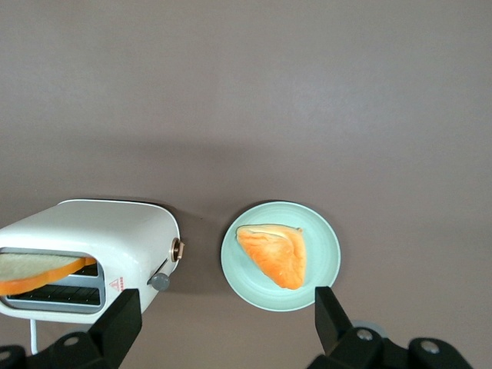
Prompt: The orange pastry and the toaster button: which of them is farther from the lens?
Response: orange pastry

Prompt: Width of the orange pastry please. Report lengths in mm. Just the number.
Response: 95

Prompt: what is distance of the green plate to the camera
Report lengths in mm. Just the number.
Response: 506

